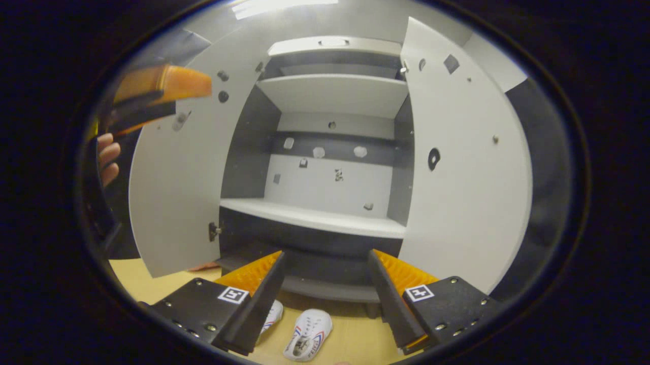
Estimate the distance between the camera and the back panel at (330, 177). Give it in centimetres. Round it. Don't use digits. Sixty-four centimetres
Checking: how far is the spot at (384, 108) from the back panel at (330, 177) in centimetres? Round it. Don't use digits. Thirty-seven centimetres
Find the distance between the spot at (406, 73) and the camera. Give it in centimetres. Round it. Don't use digits. Thirty-three centimetres
is the spot at (440, 231) more distant from the lens than the spot at (201, 213) Nope
Give the depth of the spot at (384, 108) relative to the camera. Give it in centimetres. Round it. Don't use digits. Fifty-two centimetres
What depth does the camera see the spot at (410, 148) at in centimetres? Round it. Don't use digits. Thirty-eight centimetres
distance from camera to the spot at (225, 240) in centimetres? Round it. Don't use digits. Forty centimetres
